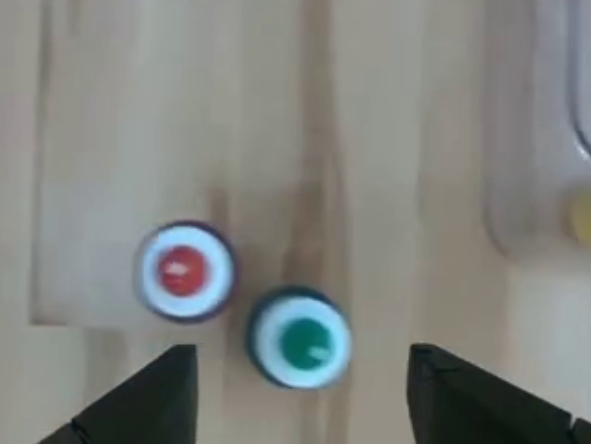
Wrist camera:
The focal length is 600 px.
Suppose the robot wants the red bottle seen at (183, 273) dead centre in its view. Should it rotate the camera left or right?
left
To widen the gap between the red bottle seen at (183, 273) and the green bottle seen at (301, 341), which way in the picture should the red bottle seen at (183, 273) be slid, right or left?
left
